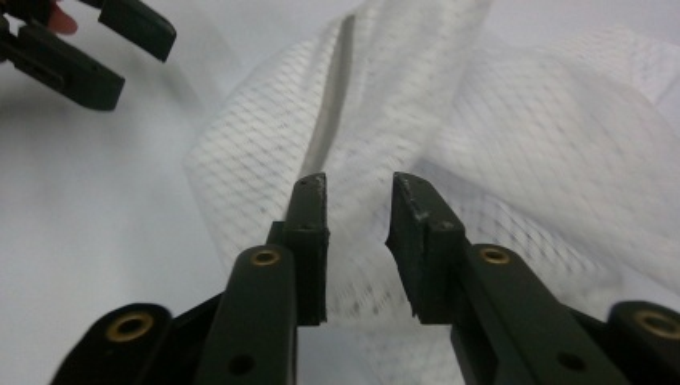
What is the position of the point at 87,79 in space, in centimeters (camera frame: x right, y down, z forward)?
(-11.4, -5.1, 15.7)

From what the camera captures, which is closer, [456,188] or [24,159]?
[456,188]

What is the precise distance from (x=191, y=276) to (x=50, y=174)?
137 millimetres

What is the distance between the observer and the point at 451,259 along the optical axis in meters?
0.076

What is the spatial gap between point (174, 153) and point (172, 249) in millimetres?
66

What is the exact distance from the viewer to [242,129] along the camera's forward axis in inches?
6.67

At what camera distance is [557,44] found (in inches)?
10.23

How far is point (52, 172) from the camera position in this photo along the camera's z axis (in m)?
0.230

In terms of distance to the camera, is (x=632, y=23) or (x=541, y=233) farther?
(x=632, y=23)

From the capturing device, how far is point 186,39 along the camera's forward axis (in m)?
0.280

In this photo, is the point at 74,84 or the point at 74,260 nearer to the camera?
the point at 74,84

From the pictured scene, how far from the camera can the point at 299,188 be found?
0.318 feet

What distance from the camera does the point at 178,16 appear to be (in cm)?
29.6

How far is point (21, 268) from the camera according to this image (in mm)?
199

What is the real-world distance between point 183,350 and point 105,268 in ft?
0.529

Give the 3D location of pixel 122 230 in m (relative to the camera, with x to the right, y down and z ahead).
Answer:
(-0.124, 0.022, 0.198)

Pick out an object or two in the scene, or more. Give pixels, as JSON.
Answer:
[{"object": "grey zip strip", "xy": [332, 105]}]

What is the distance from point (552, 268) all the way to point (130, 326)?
0.551 feet
